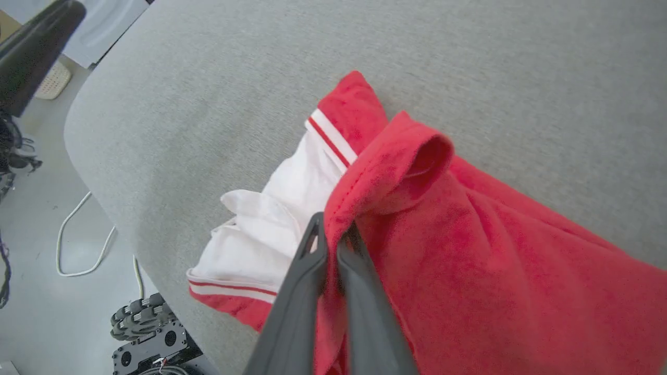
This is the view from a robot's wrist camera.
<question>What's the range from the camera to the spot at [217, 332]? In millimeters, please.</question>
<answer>Roughly 187 millimeters.</answer>
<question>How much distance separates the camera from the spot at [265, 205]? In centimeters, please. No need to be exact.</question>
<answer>That's 18 centimeters.</answer>
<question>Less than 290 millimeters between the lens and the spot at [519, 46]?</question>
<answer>yes</answer>
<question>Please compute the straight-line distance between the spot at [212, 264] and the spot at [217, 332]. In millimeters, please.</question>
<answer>Roughly 54 millimeters in a straight line.</answer>
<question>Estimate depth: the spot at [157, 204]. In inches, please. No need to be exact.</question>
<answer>It's 10 inches away.</answer>
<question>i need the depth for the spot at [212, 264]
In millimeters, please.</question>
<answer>Approximately 178 millimeters.</answer>
